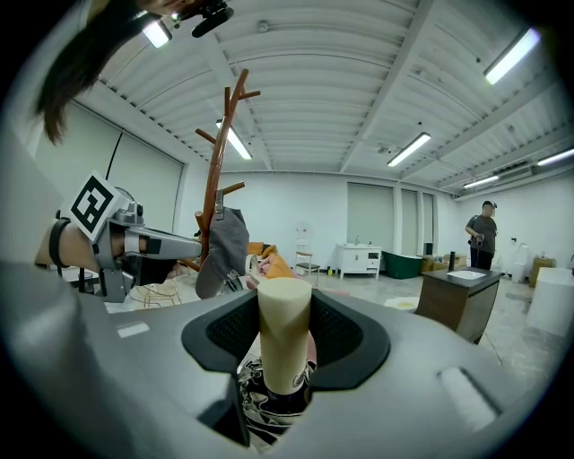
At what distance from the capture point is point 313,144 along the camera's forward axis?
2.59m

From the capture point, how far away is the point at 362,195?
342.2cm

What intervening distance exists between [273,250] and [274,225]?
706mm

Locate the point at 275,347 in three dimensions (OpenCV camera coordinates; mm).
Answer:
(-9, 96, 84)

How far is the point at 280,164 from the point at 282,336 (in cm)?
387.8

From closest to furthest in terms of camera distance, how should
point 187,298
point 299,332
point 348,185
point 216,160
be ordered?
point 299,332 → point 216,160 → point 187,298 → point 348,185

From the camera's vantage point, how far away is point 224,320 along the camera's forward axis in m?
0.06

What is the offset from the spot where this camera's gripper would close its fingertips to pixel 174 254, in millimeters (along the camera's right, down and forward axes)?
(-139, -14, 37)

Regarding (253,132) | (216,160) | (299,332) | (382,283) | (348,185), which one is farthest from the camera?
(348,185)

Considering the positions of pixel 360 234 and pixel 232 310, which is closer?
pixel 232 310

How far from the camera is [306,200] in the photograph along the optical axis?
11.481 ft

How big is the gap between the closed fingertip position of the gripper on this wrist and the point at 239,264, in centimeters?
23.6

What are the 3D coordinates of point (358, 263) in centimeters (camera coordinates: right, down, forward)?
(163.7, 90.8, 285.9)

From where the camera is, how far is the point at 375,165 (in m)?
2.99

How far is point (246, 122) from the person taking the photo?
6.011 feet

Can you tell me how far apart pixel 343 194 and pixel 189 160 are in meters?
4.10

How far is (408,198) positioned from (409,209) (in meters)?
0.33

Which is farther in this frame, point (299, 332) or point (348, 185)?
point (348, 185)

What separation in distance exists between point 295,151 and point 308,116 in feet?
3.54

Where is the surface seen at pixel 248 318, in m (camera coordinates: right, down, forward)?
(-0.028, 0.068, 0.083)

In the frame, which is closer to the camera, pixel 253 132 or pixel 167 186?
pixel 253 132

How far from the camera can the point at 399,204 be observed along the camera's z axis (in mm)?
3197

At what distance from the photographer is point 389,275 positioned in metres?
2.81

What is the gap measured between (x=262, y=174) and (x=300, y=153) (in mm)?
1285

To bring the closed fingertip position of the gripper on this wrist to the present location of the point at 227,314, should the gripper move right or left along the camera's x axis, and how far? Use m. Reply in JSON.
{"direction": "left", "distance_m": 0.027}

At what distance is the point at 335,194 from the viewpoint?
11.262 ft

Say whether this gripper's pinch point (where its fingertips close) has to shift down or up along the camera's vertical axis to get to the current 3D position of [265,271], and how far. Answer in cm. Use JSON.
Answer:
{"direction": "down", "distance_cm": 21.9}
